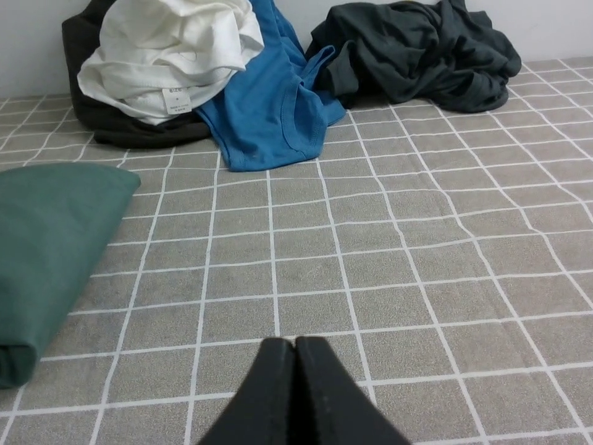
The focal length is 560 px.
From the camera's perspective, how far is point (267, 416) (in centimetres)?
8.2

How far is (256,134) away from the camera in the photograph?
0.566m

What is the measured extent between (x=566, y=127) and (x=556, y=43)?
23.0 cm

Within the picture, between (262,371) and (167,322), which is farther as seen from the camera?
(167,322)

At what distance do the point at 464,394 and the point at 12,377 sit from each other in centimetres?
24.6

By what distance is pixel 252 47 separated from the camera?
601 millimetres

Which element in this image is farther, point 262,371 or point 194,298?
point 194,298

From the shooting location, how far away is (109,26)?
592 millimetres

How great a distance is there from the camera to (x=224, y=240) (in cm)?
43.2

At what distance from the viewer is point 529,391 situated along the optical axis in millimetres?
298

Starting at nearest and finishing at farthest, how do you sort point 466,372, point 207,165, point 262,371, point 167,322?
point 262,371 < point 466,372 < point 167,322 < point 207,165

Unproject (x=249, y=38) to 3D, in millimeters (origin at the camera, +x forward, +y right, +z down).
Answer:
(592, -49, -194)

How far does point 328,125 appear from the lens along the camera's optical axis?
1.986ft

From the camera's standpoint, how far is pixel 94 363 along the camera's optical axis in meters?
0.328

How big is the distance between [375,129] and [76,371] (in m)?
0.391

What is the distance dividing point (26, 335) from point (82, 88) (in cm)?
36.2

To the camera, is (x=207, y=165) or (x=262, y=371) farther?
(x=207, y=165)

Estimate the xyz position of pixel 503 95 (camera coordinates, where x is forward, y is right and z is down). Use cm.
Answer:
(62.9, 22.7, -13.9)

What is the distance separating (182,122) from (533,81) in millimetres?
417

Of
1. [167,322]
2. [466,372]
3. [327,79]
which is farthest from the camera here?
[327,79]

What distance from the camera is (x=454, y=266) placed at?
1.286 ft

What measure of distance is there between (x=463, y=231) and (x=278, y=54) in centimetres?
31.0

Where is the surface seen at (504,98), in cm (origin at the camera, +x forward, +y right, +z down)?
(63.1, 22.8, -13.6)
